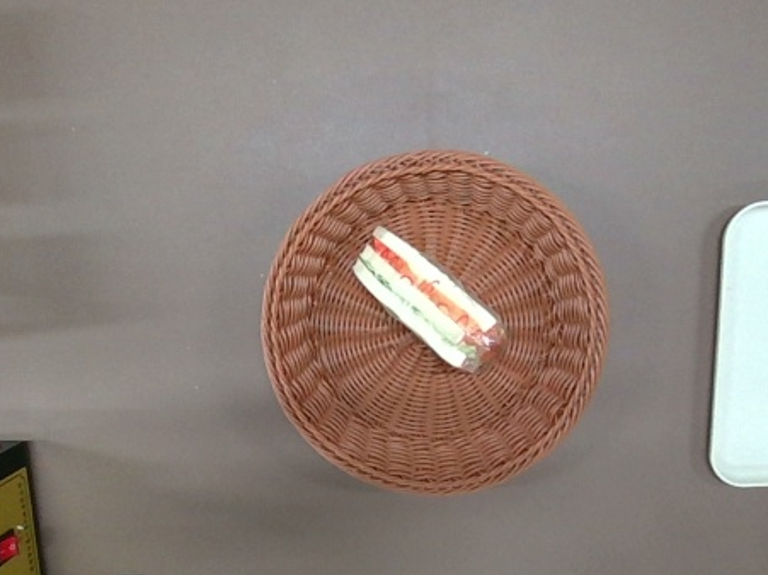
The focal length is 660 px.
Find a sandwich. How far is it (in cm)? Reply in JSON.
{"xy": [428, 300], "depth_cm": 51.1}
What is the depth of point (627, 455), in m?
0.638
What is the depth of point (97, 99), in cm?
58.2
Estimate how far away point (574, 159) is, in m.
0.584
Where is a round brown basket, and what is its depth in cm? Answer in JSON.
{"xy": [343, 419], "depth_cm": 61.1}
